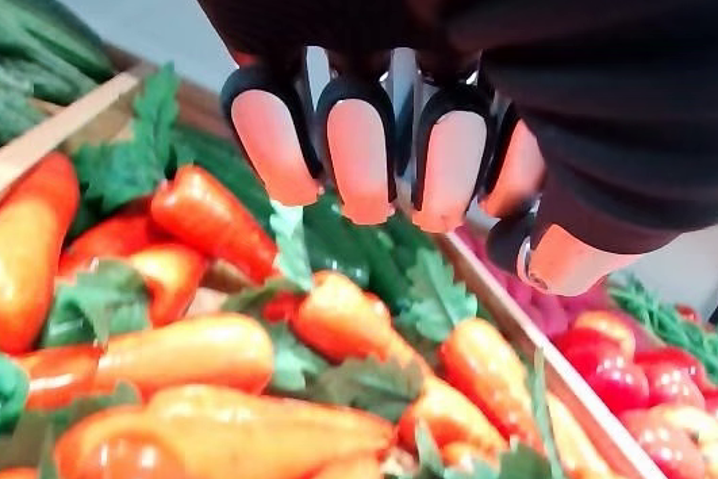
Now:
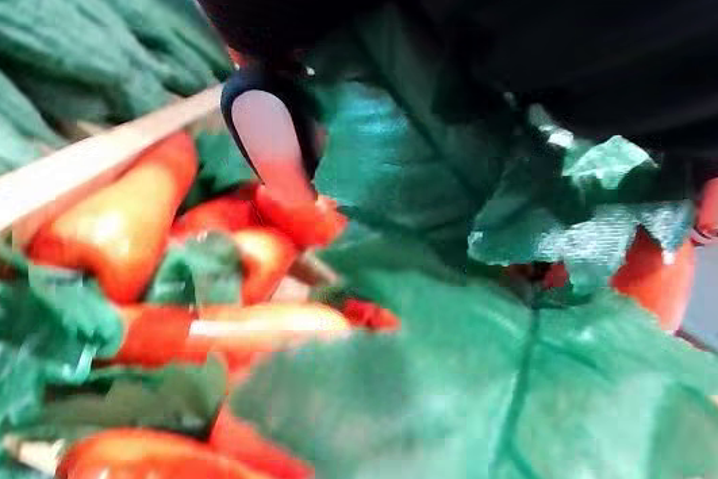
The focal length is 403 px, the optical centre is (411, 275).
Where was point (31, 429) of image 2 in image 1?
out of view
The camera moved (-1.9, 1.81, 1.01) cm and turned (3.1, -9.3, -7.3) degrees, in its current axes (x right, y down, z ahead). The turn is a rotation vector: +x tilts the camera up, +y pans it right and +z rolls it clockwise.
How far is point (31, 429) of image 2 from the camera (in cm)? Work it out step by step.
Match in image 1: out of view, so can't triangulate
Depth by eye ≈ 8.5 cm
